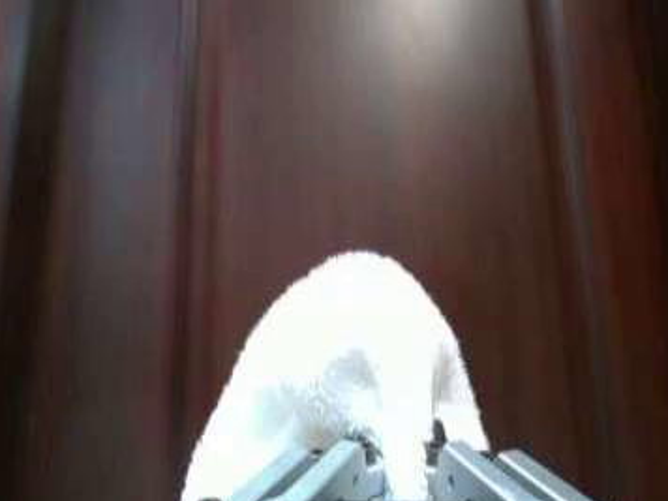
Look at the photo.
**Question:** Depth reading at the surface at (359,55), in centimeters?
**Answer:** 70.6 cm.

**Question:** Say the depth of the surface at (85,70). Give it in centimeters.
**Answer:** 64.0 cm.

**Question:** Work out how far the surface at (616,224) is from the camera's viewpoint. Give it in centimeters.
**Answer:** 68.4 cm.

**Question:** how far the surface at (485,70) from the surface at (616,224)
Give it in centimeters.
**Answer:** 20.4 cm.

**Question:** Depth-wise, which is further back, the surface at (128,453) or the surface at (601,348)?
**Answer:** The surface at (601,348).

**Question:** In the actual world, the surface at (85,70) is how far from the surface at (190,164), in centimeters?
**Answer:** 12.9 cm.

